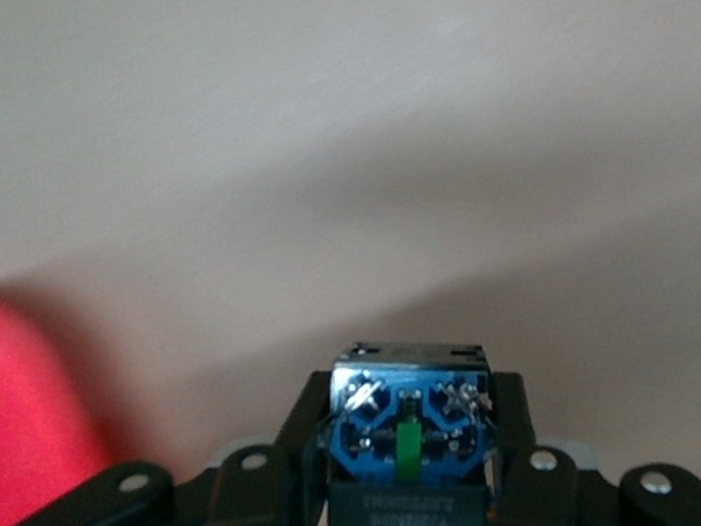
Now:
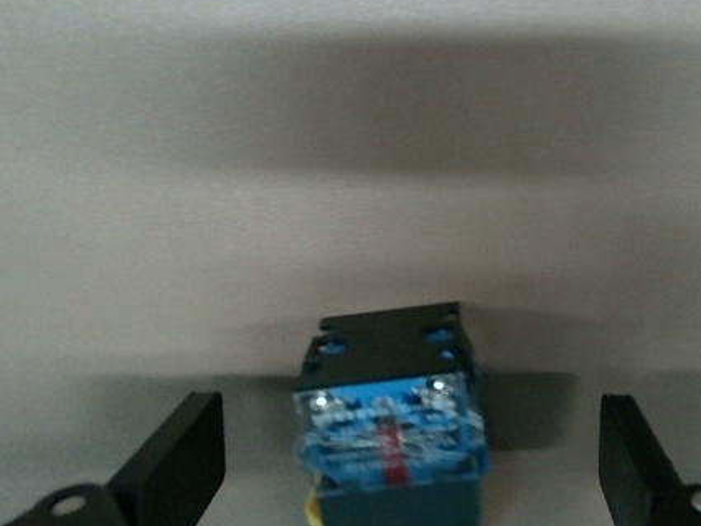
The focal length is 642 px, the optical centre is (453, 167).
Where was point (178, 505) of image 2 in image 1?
on the gripper
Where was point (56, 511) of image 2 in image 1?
on the gripper
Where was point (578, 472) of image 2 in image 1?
out of view
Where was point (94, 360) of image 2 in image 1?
out of view
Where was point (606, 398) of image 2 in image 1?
on the gripper
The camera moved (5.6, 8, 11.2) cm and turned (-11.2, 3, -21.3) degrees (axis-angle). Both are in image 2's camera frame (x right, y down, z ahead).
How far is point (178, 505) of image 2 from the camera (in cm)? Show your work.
Match in image 1: it moves with the camera, so can't triangulate
Depth by eye: about 12.6 cm
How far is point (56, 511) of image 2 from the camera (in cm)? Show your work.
Match in image 1: it moves with the camera, so can't triangulate
Depth by eye: about 10.1 cm
